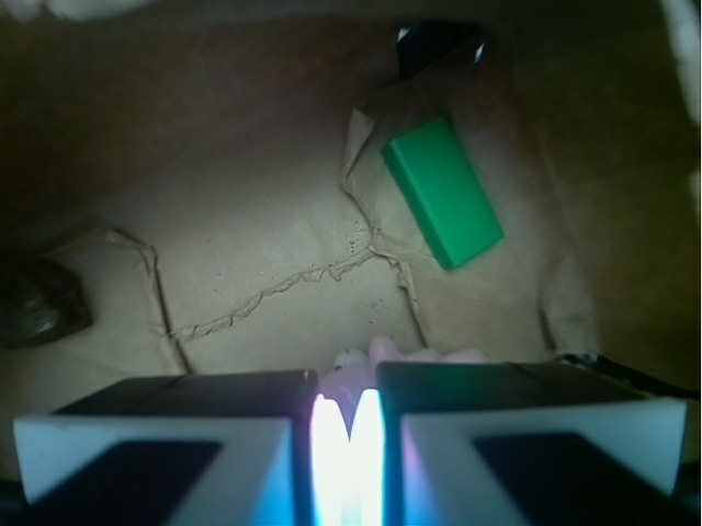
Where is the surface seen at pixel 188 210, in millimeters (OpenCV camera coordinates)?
(-69, -27, 169)

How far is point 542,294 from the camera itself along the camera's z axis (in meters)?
0.17

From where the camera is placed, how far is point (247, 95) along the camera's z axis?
0.515ft

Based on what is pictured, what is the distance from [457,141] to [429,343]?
0.10m

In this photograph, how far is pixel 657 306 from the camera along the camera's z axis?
12.5 centimetres

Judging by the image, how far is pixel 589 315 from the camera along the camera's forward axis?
0.511 feet

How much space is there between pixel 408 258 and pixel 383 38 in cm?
10.1

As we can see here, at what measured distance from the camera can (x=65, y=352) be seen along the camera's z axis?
0.519ft

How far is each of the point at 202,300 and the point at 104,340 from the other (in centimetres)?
4.8

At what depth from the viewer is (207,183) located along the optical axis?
0.559ft

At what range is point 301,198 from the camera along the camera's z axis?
174mm

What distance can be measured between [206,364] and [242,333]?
21 millimetres

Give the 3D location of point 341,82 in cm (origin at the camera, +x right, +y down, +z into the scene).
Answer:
(0.4, -8.8, 17.1)

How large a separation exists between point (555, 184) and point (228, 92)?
147mm

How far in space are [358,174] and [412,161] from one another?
0.03 metres

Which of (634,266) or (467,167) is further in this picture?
(467,167)

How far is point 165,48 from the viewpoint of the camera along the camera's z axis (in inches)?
4.67

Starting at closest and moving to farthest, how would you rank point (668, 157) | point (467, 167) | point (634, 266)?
point (668, 157) → point (634, 266) → point (467, 167)

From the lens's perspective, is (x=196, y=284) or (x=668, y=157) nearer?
(x=668, y=157)

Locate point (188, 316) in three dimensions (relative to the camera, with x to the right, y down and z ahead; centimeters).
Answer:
(-6.7, 2.3, 16.6)

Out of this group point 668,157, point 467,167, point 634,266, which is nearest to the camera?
point 668,157

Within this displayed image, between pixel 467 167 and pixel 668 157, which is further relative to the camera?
pixel 467 167

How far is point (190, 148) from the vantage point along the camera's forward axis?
0.16 meters
